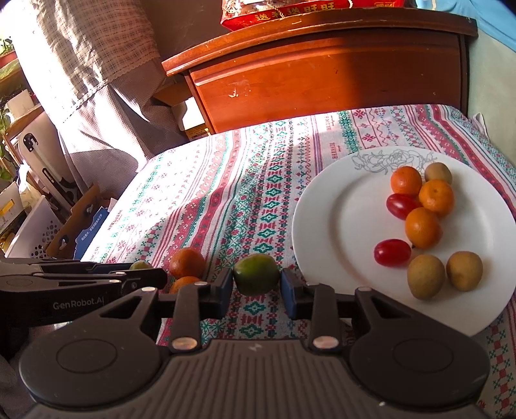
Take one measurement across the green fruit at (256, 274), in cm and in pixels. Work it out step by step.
Actual span ≈ 2.5 cm
Edges: (248, 256), (264, 293)
Span in the image = √((264 − 248)² + (293 − 256)²) = 40 px
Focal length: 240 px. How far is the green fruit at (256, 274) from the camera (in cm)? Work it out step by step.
Depth = focal length × actual span ÷ span in the image = 240 × 2.5 ÷ 40 = 15.0 cm
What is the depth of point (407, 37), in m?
0.202
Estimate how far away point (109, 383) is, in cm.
3.6
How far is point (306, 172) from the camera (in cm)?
25.3
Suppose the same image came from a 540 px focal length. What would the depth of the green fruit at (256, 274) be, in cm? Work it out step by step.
Depth = focal length × actual span ÷ span in the image = 540 × 2.5 ÷ 40 = 33.8 cm
